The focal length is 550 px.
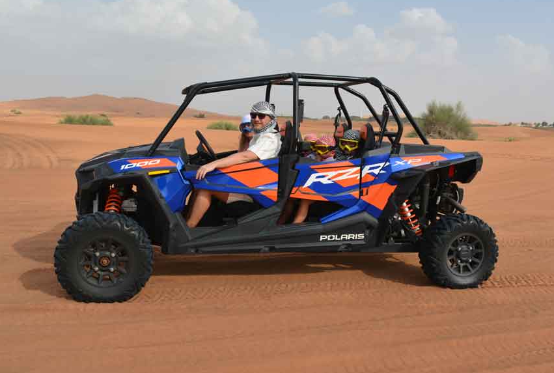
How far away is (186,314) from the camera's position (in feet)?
13.4

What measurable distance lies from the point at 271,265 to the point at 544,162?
11.8 meters

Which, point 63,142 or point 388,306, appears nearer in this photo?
point 388,306

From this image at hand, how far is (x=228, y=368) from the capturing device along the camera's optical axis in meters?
3.21

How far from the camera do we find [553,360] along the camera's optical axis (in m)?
3.34

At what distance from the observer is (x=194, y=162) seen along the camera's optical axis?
5.42 m

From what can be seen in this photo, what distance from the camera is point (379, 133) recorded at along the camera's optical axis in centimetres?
497

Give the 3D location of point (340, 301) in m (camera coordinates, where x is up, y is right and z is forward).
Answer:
(-0.93, 0.52, 4.44)

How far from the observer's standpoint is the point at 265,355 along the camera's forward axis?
3384mm

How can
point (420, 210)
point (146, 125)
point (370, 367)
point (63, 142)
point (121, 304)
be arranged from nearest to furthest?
1. point (370, 367)
2. point (121, 304)
3. point (420, 210)
4. point (63, 142)
5. point (146, 125)

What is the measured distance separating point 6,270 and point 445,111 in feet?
86.6

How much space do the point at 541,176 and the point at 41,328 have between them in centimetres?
1130

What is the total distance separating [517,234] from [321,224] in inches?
138

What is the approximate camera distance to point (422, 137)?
4.98 meters

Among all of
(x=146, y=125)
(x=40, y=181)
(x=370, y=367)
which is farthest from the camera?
(x=146, y=125)

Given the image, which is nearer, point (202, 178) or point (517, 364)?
point (517, 364)

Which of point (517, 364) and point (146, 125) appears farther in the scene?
point (146, 125)

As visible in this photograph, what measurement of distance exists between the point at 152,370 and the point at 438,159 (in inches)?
119

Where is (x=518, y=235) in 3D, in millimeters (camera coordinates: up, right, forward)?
(-620, 3029, 6874)

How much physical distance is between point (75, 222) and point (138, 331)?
3.72ft

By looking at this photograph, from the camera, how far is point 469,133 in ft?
94.0

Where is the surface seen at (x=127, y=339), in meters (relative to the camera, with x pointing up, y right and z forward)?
(-1.01, -0.99, 3.61)

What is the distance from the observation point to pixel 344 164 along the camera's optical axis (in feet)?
15.4
